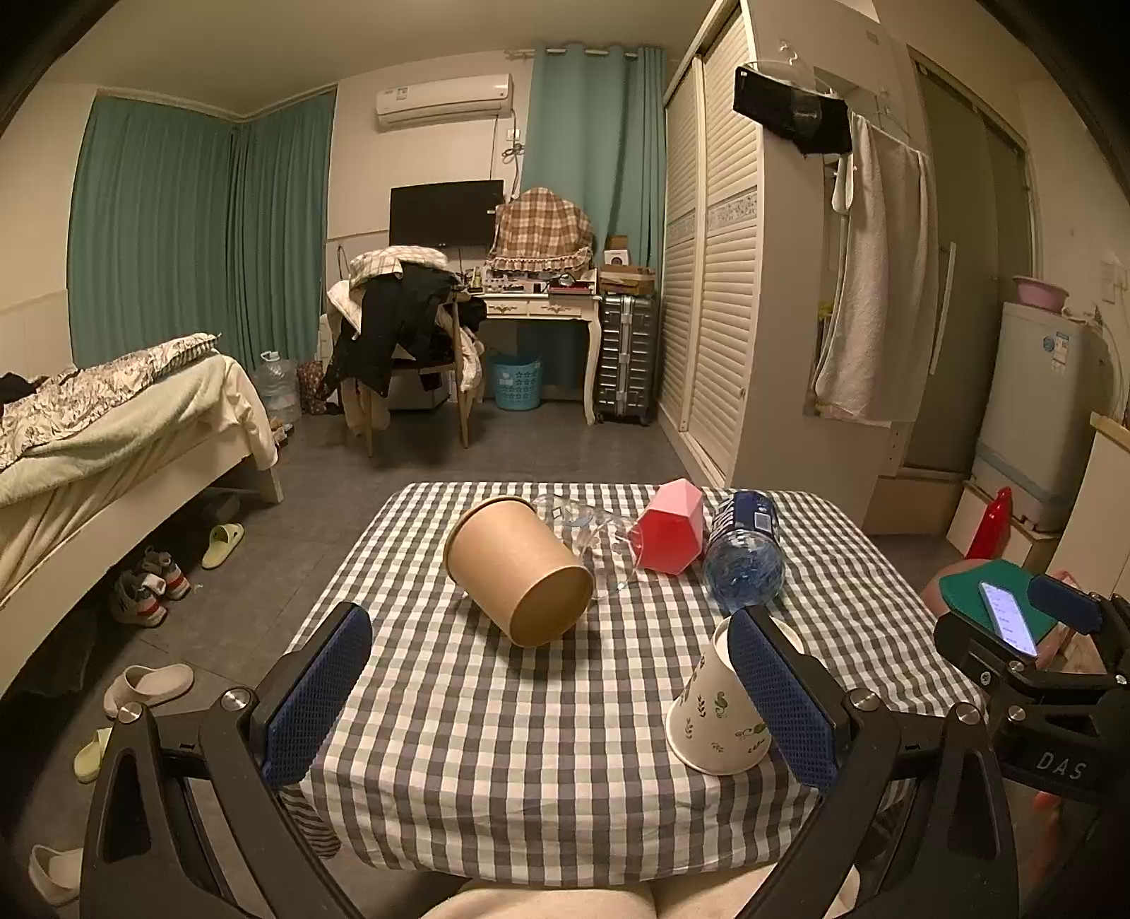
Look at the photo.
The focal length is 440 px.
Does the brown paper tub located at (520, 570) stay within the width that fits between gripper fingers opened to 30mm? Reply YES or NO.
NO.
Hey, the place where the red-pink box located at (671, 527) is: how would the brown paper tub located at (520, 570) have to move to get there, in the camera's left/right, up/down and forward/back? Report lengths in millimetres. Use signs: + is right and up and forward.
[+128, +18, +90]
